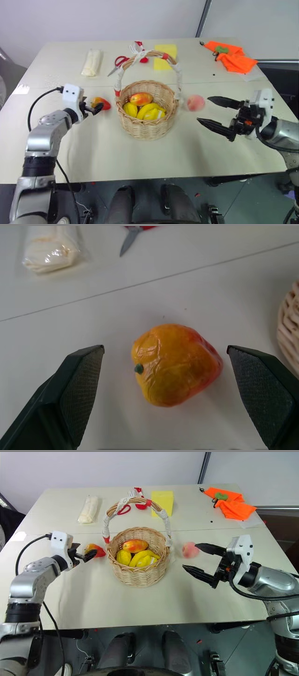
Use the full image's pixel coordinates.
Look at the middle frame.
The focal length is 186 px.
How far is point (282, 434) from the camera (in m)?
0.060
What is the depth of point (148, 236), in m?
0.297
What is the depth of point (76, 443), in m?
0.067
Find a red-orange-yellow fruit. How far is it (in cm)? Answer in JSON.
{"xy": [175, 365], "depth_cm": 11.4}
